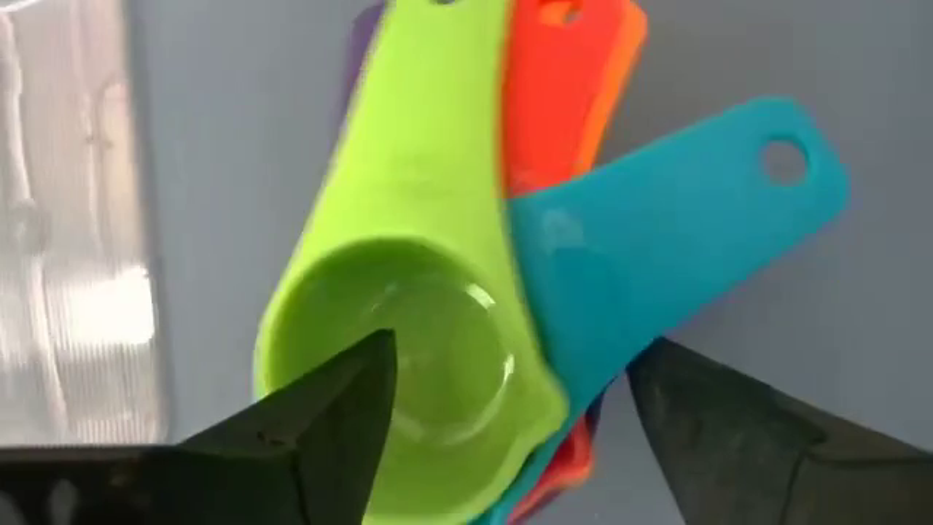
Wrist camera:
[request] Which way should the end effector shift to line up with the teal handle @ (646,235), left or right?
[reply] right
